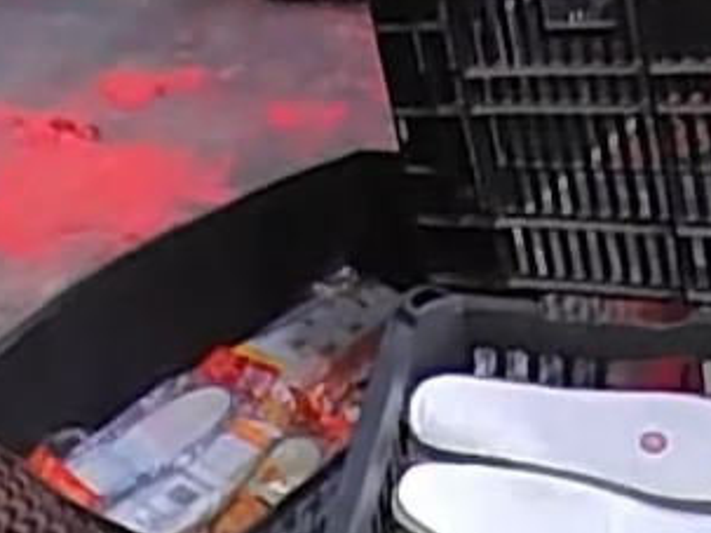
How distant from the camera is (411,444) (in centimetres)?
84.6

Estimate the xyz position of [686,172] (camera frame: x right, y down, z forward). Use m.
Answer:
(0.208, -0.059, 0.911)

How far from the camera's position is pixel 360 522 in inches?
30.11

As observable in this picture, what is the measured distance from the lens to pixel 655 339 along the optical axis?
2.810ft

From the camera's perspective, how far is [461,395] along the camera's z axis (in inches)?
33.80

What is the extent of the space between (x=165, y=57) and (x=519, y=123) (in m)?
1.004

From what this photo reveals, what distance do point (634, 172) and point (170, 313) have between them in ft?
1.559

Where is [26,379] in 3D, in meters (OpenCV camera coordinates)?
(-0.283, 0.097, 1.254)

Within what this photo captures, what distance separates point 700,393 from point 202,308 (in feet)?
1.692

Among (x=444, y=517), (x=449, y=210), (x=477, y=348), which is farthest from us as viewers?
(x=449, y=210)

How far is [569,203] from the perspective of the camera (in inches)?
39.33

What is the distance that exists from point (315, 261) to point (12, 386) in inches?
11.34

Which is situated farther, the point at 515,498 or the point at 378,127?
the point at 378,127

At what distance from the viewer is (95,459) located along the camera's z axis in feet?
3.626

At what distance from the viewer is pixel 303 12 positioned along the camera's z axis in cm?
188.2

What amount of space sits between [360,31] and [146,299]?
0.680 metres

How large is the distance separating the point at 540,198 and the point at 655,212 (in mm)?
83

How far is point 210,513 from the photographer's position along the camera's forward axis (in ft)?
3.522

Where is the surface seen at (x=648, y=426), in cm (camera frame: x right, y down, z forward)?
(16.7, 9.1, 83.1)

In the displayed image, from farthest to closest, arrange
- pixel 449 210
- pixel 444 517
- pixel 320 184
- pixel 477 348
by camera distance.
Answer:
pixel 320 184
pixel 449 210
pixel 477 348
pixel 444 517

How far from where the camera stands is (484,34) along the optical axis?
37.51 inches

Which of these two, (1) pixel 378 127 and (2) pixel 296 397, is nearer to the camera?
(2) pixel 296 397

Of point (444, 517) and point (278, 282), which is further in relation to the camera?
point (278, 282)
